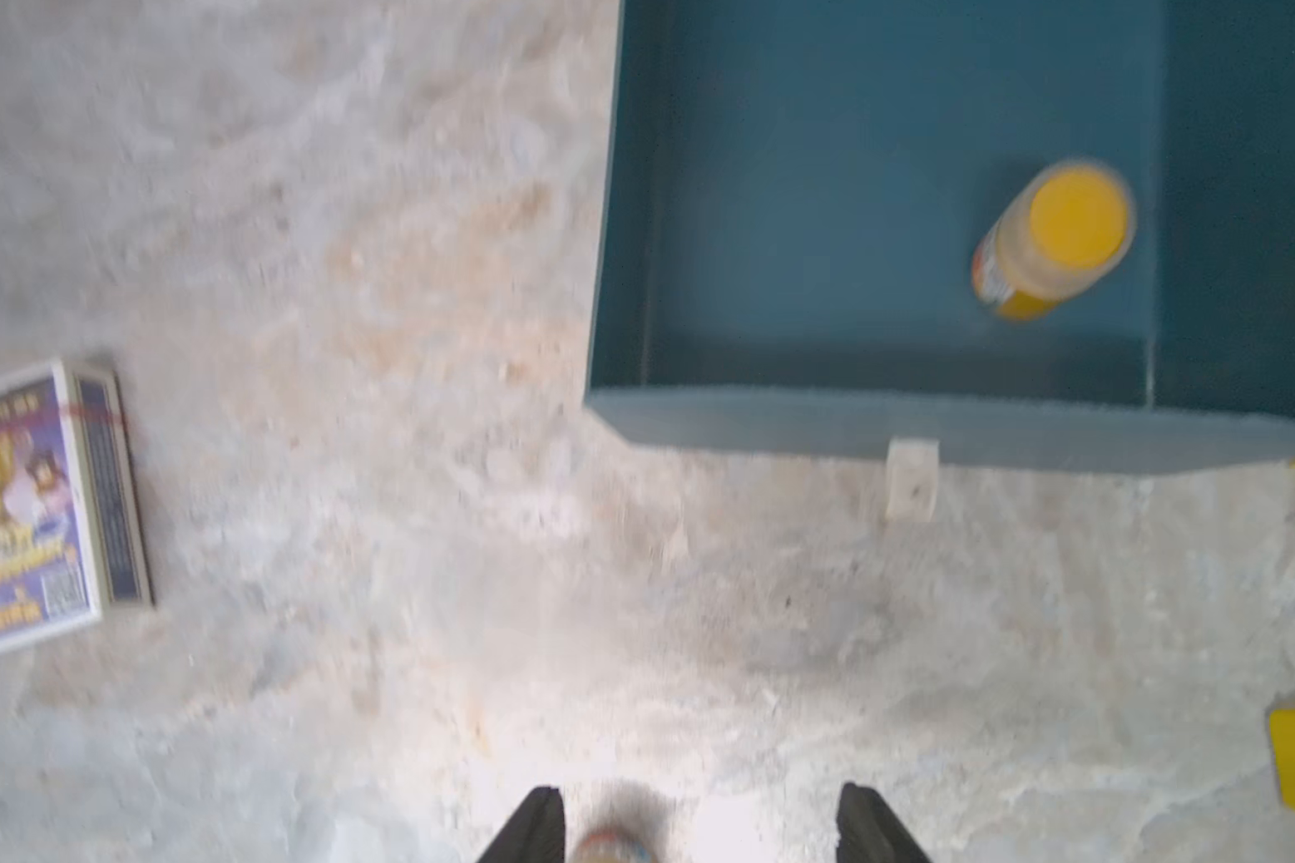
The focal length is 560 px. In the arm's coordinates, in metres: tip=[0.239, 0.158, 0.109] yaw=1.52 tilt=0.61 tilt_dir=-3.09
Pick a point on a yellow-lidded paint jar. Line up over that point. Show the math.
Yellow-lidded paint jar: at (1059, 239)
Where the gripper would land: (723, 689)
Offset right in the image ~ 0.100 m
Offset up in the image ~ 0.128 m
Image right, in the arm's axes = (cos(yaw), sin(yaw)) = (cos(1.52), sin(1.52)) = (0.051, 0.999)
Image up, in the arm's axes = (-sin(yaw), cos(yaw)) = (-0.999, 0.051)
Move = offset right * image right + offset up * image up = 0.100 * (0.051, 0.999) + 0.128 * (-0.999, 0.051) = (-0.123, 0.106) m
Target = tip + move = (0.239, 0.158) + (-0.123, 0.106) = (0.116, 0.264) m
Distance to move = sqrt((-0.123)**2 + 0.106**2) = 0.162 m
Already lined up (within 0.02 m)? 0.162 >= 0.02, so no
